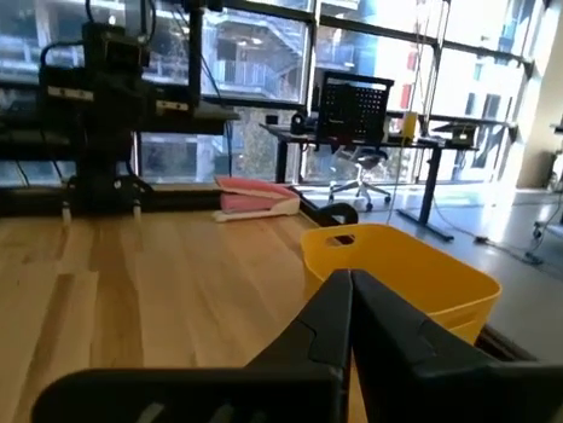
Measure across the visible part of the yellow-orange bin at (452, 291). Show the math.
True size ≈ 21.5 cm
Edge pixels: (302, 248), (494, 303)
Apparent size = √((494 − 302)² + (303 − 248)²) = 200 px
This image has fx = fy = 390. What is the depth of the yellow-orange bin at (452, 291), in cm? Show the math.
Depth = focal length × true size / apparent size = 390 × 21.5 / 200 = 41.9 cm
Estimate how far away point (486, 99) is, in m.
4.319
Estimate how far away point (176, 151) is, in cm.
310.6
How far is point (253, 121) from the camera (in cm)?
337.5
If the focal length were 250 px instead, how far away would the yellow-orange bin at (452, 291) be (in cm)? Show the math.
Depth = focal length × true size / apparent size = 250 × 21.5 / 200 = 26.9 cm
